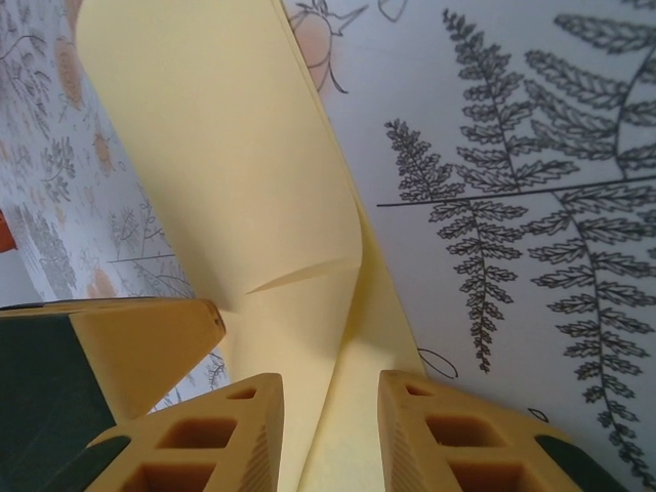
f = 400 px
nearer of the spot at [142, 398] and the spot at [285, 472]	the spot at [142, 398]
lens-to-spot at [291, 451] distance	14.5 cm
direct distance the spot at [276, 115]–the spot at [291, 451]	11.7 cm
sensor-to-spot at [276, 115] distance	9.4 cm
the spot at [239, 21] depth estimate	9.2 cm
